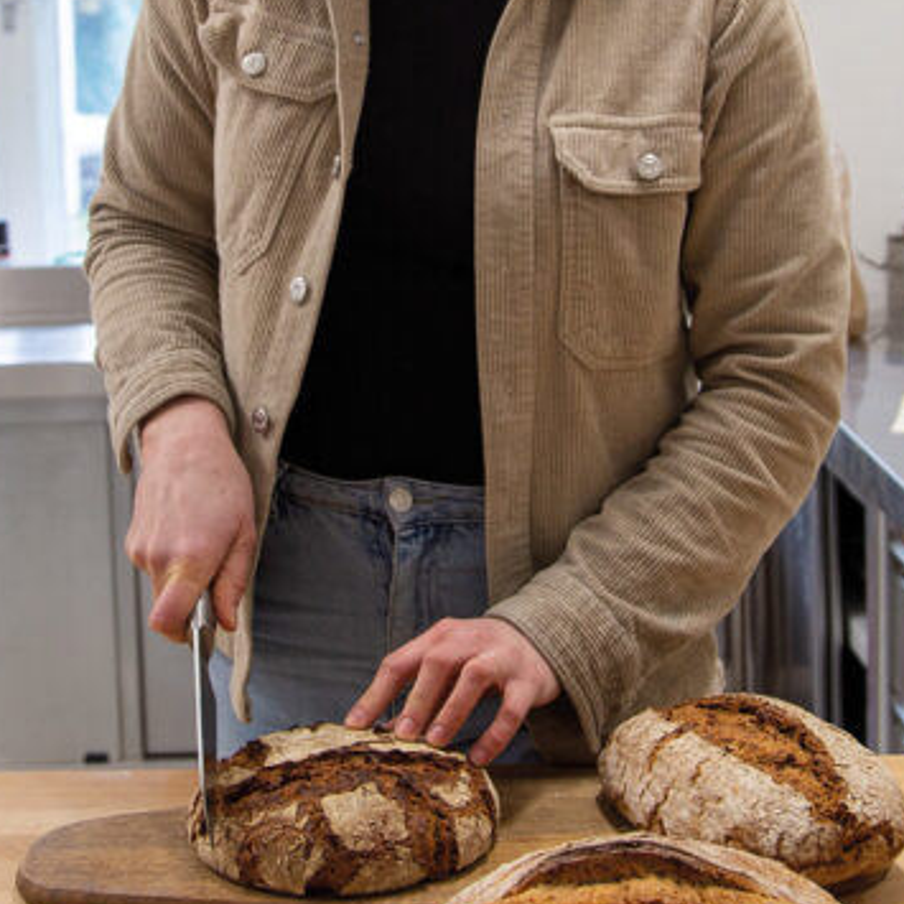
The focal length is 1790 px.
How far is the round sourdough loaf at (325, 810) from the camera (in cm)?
95.3
